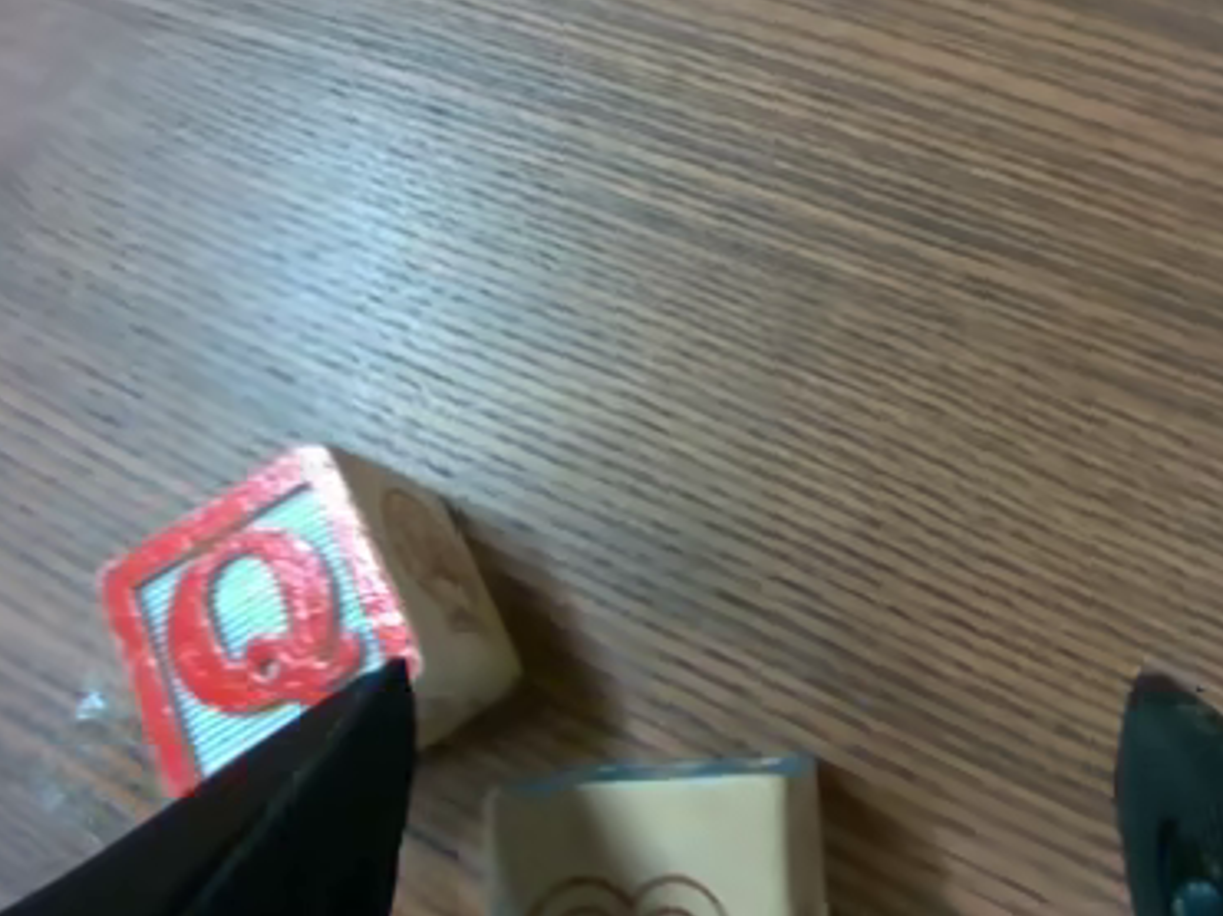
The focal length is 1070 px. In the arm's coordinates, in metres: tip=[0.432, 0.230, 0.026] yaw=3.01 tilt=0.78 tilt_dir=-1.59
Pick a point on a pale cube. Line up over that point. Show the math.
Pale cube: pixel (660, 845)
Where the gripper would land: (796, 723)
Gap right in the image ≈ -0.010 m
Gap up in the image ≈ -0.010 m
Image right, in the arm's axes = (cos(yaw), sin(yaw)) = (cos(3.01), sin(3.01)) = (-0.991, 0.131)
Image up, in the arm's axes = (-sin(yaw), cos(yaw)) = (-0.131, -0.991)
Move = gap right × image right + gap up × image up = -0.010 × (-0.991, 0.131) + (-0.010) × (-0.131, -0.991) = (0.011, 0.009) m
Goal = tip + move = (0.432, 0.230) + (0.011, 0.009) = (0.443, 0.239) m
Length of the move = √(0.011² + 0.009²) = 0.014 m
Already lined up (within 0.02 m)? 0.014 < 0.02, so yes
